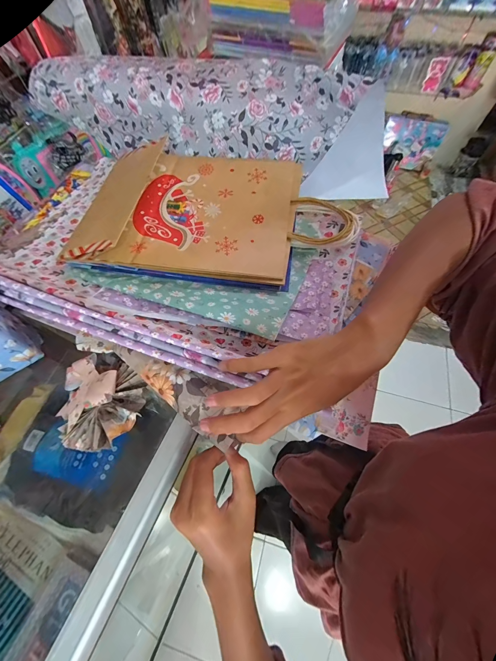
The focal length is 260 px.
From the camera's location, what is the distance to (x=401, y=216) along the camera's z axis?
2007 mm

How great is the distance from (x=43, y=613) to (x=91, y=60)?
85.2 centimetres

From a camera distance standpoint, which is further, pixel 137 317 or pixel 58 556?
pixel 58 556

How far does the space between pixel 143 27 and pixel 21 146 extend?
992 mm

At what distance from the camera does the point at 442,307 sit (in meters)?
0.322

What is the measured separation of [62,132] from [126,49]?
0.814m

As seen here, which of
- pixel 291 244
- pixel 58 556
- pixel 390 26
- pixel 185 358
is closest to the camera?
pixel 185 358

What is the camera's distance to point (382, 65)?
5.399ft

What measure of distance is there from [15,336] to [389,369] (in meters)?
0.759

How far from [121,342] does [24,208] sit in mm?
648

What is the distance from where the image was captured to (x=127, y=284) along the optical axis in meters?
0.360

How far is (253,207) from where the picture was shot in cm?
41.7

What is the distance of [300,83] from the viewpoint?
0.427 metres

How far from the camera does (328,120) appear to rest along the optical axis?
1.400 ft

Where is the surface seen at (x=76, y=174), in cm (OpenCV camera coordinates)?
(-34.8, -31.6, 52.5)

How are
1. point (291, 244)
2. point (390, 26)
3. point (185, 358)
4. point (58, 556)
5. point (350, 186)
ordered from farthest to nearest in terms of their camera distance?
point (390, 26), point (350, 186), point (58, 556), point (291, 244), point (185, 358)

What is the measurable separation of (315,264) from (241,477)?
0.988ft

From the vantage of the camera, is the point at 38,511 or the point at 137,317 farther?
the point at 38,511

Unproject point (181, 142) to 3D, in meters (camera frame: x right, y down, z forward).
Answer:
(-0.125, -0.354, 0.486)

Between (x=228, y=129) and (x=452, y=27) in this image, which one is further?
(x=452, y=27)

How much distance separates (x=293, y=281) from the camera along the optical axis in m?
0.372

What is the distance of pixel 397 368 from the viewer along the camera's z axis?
668mm

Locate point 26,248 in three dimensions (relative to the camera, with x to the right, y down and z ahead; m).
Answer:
(-0.357, -0.133, 0.417)
